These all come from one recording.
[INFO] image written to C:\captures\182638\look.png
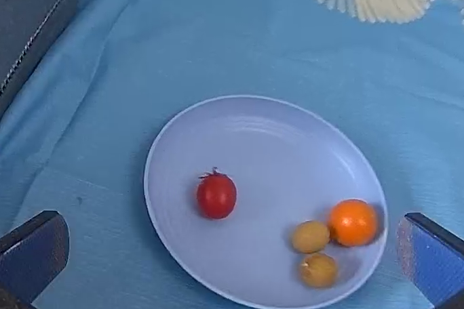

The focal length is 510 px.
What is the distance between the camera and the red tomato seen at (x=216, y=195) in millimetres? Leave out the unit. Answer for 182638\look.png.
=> 358
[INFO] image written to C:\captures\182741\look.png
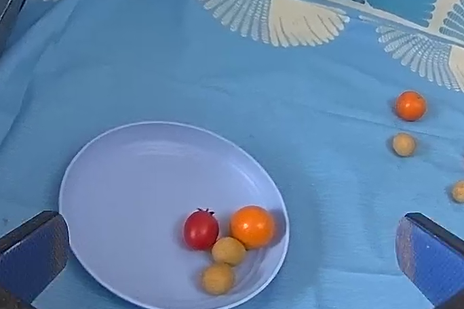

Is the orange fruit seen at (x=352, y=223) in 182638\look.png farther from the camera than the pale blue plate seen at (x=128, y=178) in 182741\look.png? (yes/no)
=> No.
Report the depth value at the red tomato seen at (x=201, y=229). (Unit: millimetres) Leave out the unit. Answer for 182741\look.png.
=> 397
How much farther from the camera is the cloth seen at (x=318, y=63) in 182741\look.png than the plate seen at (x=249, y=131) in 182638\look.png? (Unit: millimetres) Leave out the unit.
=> 219
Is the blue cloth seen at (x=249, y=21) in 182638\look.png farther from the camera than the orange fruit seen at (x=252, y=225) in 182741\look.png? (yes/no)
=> Yes.
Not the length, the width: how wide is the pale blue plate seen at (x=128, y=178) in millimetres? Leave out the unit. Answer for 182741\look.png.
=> 194
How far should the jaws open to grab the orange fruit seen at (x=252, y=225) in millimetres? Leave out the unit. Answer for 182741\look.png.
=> 40
